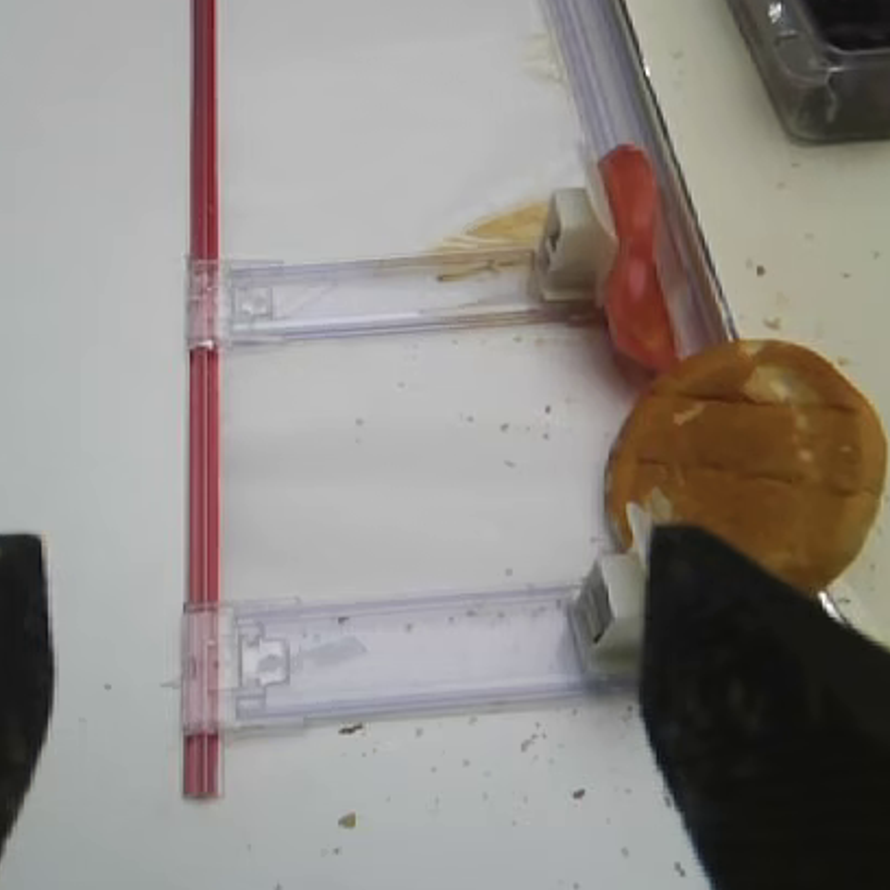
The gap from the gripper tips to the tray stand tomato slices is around 260 mm.
